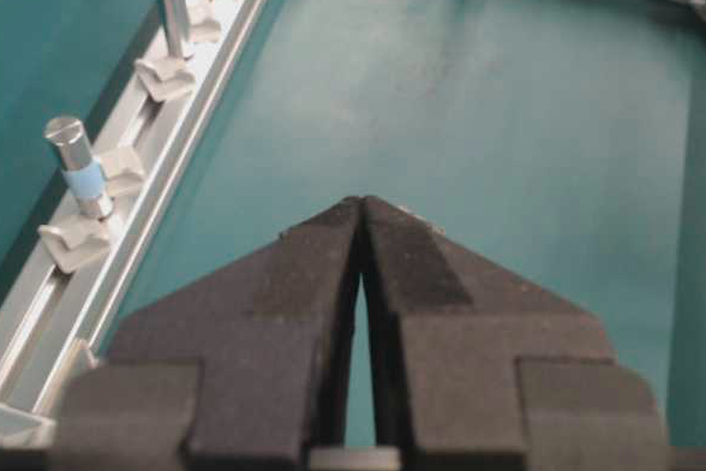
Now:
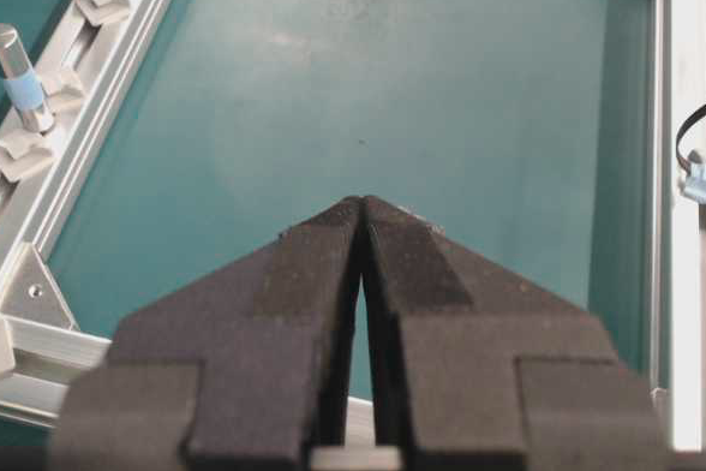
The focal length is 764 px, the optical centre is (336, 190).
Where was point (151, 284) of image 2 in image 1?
hidden
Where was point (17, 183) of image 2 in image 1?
[72, 273]
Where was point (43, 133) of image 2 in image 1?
[101, 220]
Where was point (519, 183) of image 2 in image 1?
[595, 287]
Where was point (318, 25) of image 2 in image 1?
[386, 101]
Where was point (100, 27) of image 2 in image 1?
[162, 102]
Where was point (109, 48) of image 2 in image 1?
[171, 126]
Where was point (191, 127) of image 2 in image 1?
[251, 210]
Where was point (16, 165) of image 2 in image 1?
[71, 255]
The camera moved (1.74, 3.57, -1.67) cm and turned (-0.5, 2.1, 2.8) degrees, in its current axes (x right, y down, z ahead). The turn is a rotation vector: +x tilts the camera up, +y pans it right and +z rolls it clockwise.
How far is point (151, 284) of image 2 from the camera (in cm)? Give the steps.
In image 1: hidden, so can't triangulate
Estimated depth ~ 30.5 cm
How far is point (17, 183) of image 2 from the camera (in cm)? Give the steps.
In image 1: (72, 273)
Lens distortion: small
Without the rotation = (72, 273) rotated by (0.5, -2.1, -2.8) degrees = (45, 281)
Shift in y = 281 - 183 = 98 px
Pixels from centre = 281 - 190 = 91 px
Depth = (focal length * move down - pixels from centre * move ahead) / shift = (764 * 3.57 - 91 * (-1.67)) / 98 = (2727.48 - (-151.97)) / 98 = 2879.45 / 98 = 29.4 cm
